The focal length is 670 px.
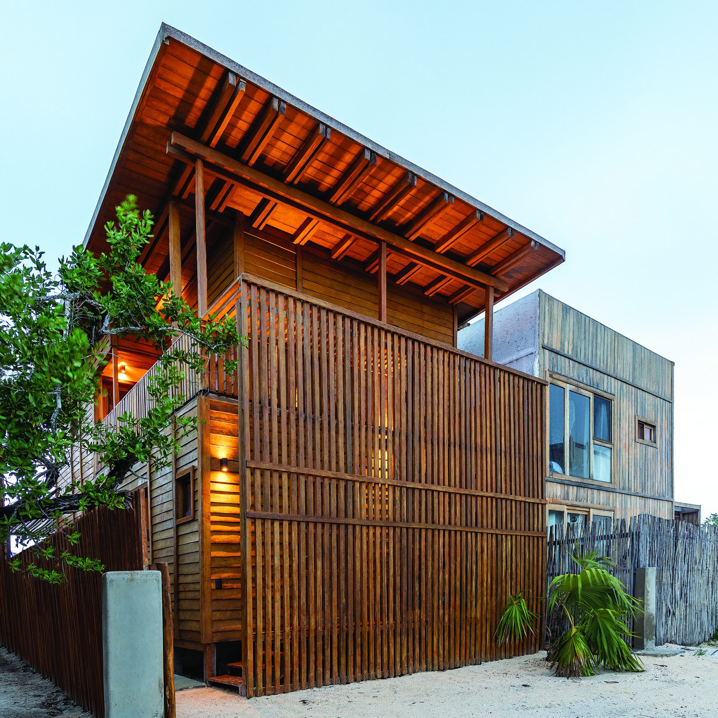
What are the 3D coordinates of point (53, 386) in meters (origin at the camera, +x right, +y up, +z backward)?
(-1.86, -0.17, -4.11)

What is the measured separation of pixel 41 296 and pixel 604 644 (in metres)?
6.73

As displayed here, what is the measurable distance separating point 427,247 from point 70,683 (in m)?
7.32

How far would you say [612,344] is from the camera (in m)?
14.7

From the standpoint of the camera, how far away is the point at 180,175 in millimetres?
8578

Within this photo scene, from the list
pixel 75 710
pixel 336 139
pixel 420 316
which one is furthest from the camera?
pixel 420 316

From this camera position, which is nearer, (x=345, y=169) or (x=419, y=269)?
(x=345, y=169)

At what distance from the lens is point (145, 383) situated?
30.5 ft

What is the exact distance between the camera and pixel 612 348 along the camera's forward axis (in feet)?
48.2

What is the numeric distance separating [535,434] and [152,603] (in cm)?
693

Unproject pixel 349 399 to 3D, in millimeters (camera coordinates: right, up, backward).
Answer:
(-106, -462, -7695)

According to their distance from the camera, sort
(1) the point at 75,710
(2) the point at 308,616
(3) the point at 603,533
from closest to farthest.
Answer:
(1) the point at 75,710, (2) the point at 308,616, (3) the point at 603,533

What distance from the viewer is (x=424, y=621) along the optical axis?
25.8 ft

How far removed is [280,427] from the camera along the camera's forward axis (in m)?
6.97

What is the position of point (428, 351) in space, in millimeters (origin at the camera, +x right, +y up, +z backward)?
(904, 103, -8805)

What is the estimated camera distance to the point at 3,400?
4.28 meters

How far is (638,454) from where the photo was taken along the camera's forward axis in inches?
592

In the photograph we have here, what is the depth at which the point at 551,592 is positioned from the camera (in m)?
9.62

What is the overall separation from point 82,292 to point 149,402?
15.3ft

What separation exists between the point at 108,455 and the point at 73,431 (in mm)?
421

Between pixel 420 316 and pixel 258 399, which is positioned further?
pixel 420 316

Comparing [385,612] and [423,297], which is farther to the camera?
[423,297]

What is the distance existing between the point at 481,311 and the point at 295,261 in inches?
173
